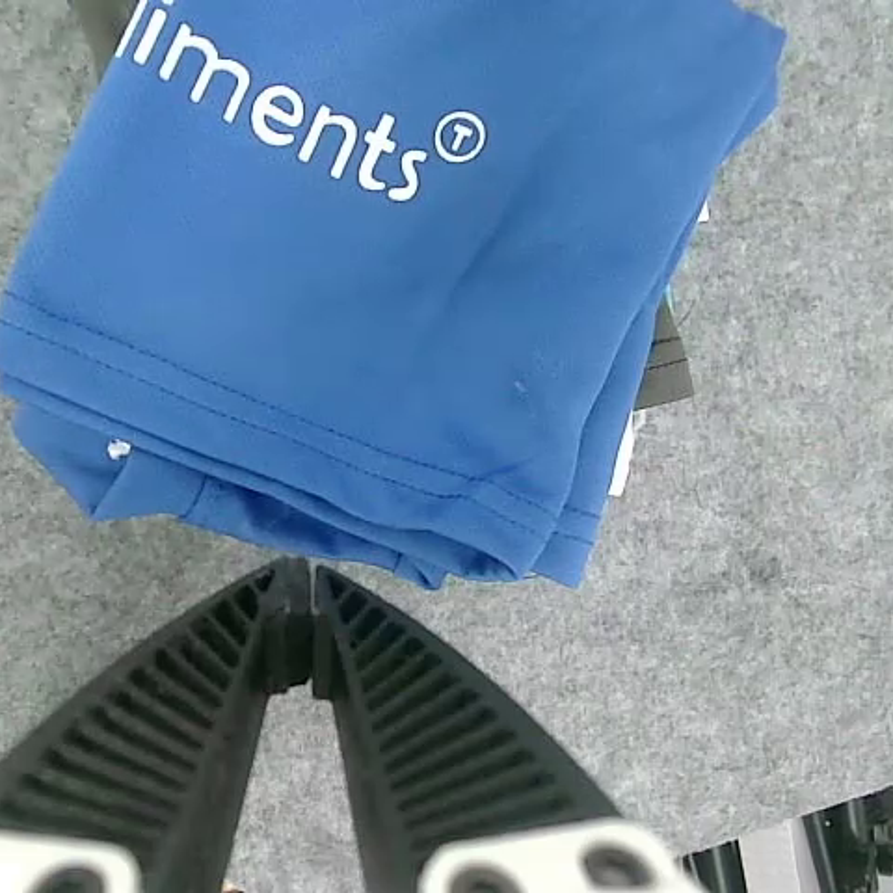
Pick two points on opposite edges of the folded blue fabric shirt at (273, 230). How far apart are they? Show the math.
Physical span ~ 15.1 cm
Edge pixels: (52, 184), (656, 310)
Apparent span = sqrt((656 - 52)**2 + (310 - 184)**2) = 617 px
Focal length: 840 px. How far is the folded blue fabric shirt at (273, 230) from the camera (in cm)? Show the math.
Depth = focal length * physical span / apparent span = 840 * 15.1 / 617 = 20.6 cm
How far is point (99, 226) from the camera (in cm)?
19.3
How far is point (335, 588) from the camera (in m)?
0.133
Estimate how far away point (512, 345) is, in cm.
20.7
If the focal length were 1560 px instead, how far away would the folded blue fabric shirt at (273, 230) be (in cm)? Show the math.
Depth = focal length * physical span / apparent span = 1560 * 15.1 / 617 = 38.2 cm
